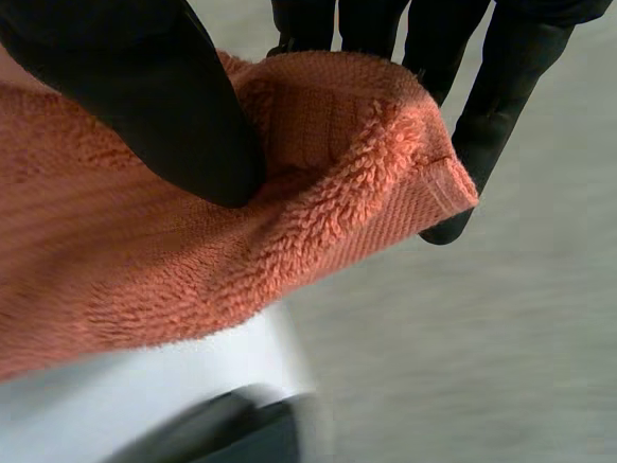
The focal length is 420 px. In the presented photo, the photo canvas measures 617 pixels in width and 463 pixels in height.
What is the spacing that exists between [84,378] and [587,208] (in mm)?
569

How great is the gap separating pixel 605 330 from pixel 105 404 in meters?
0.573

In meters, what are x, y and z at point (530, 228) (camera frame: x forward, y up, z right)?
(0.535, 0.004, 0.287)

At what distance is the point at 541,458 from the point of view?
570 mm

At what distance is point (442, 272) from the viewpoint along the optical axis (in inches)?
22.70

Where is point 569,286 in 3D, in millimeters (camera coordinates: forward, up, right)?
(530, -71, 336)

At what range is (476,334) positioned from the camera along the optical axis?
57.4 centimetres

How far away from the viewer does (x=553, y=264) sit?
1.747ft

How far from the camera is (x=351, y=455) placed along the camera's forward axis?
25.93 inches

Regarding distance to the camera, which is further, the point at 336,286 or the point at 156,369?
the point at 336,286

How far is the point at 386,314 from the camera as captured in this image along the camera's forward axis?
0.609 metres

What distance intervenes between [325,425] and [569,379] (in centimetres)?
35.7

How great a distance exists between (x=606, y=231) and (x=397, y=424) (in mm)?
394

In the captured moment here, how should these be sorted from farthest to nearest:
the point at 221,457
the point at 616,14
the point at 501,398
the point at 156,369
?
1. the point at 501,398
2. the point at 616,14
3. the point at 156,369
4. the point at 221,457

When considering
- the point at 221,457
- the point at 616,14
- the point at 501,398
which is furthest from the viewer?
the point at 501,398

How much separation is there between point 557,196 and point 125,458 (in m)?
0.541

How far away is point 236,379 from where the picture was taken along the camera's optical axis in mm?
475

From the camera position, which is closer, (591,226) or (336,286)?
(591,226)

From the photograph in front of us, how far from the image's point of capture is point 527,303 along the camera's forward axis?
0.548m

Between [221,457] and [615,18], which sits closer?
[221,457]

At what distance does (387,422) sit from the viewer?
0.632 metres

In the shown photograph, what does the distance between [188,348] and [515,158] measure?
45.3 cm

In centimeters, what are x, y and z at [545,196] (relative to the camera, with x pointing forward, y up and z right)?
(52.5, 4.5, 30.1)
